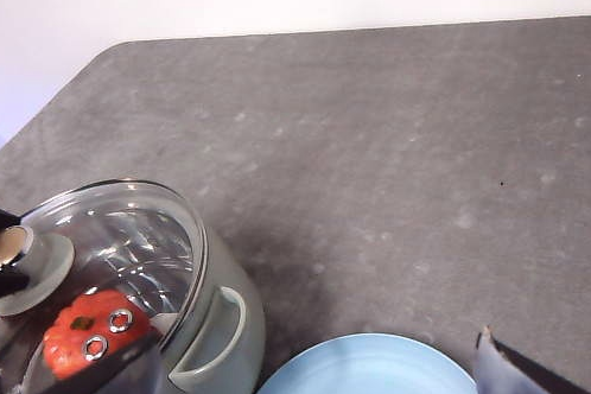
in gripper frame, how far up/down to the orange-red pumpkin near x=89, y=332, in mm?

The gripper should go 135 millimetres down.

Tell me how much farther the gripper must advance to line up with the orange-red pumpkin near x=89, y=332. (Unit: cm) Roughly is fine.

24 centimetres forward.

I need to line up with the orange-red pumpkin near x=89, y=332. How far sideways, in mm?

170 millimetres to the left, more or less.

